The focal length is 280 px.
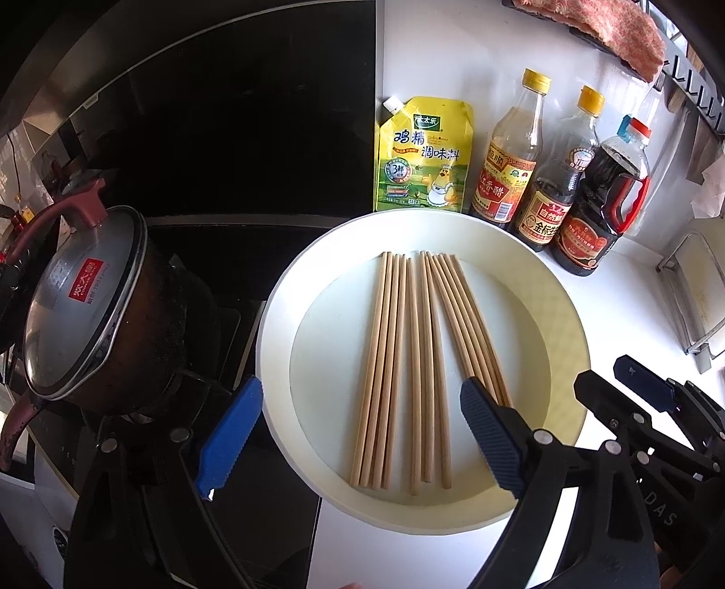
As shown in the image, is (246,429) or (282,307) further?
(282,307)

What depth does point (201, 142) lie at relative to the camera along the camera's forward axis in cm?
27.8

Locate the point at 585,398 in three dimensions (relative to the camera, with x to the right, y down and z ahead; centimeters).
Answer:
(12.0, 5.1, 10.6)

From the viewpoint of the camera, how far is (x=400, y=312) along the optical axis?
0.270m

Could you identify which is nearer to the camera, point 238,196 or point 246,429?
point 246,429

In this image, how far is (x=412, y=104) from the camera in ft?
0.931

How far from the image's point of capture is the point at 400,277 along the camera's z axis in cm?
29.3

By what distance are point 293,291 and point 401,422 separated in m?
0.147

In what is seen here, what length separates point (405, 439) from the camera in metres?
0.208

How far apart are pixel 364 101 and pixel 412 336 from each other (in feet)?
0.794

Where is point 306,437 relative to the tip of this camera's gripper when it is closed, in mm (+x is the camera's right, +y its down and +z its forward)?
(-46, 77, 78)

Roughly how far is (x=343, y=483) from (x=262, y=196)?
357 mm

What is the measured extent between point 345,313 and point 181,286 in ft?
0.585

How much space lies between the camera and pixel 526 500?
45 millimetres

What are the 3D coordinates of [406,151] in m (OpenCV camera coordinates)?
(0.058, -0.199, 0.321)

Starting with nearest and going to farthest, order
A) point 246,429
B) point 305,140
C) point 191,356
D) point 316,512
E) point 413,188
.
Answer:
point 246,429 → point 316,512 → point 191,356 → point 305,140 → point 413,188

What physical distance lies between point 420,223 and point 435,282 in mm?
65

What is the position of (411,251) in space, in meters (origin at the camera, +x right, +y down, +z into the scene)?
(0.057, -0.060, 0.310)

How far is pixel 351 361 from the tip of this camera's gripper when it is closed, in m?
0.117

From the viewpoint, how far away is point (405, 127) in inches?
11.89

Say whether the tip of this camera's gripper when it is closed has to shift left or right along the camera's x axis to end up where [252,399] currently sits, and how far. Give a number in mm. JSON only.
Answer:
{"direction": "left", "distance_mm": 42}

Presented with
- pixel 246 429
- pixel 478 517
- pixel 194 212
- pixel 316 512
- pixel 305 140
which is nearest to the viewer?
pixel 246 429

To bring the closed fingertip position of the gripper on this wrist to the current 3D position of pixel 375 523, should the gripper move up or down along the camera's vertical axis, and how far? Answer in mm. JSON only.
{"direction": "down", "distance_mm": 95}

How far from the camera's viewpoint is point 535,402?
0.220m

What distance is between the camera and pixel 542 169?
27.1cm

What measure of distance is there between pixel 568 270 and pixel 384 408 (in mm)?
347
